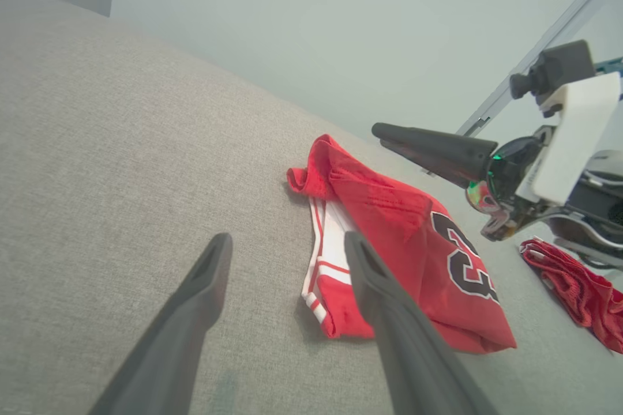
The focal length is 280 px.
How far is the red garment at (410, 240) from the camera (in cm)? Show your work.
True size ≈ 25.3 cm
Endpoints: (313, 144), (515, 343)
Apparent size = √((515 - 313)² + (343 - 144)²) = 284 px
Depth = focal length · true size / apparent size = 280 · 25.3 / 284 = 24.9 cm
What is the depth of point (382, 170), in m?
0.422
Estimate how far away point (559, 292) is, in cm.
40.7
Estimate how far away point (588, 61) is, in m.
0.161
